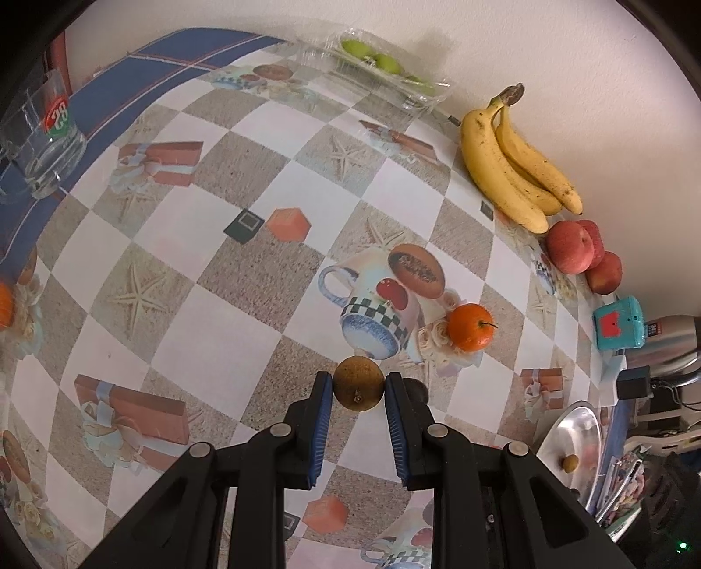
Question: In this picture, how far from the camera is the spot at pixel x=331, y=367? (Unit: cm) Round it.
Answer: Around 17 centimetres.

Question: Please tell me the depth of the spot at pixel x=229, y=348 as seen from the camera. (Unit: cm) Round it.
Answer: Around 15 centimetres.

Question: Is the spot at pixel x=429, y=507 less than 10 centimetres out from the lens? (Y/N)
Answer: N.

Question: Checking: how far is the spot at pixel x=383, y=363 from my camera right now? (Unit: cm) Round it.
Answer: Around 18 centimetres.

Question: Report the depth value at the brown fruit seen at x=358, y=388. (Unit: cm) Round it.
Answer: Around 12 centimetres.

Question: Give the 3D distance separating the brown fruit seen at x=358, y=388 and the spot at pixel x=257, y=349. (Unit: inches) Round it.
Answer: Around 3 inches.

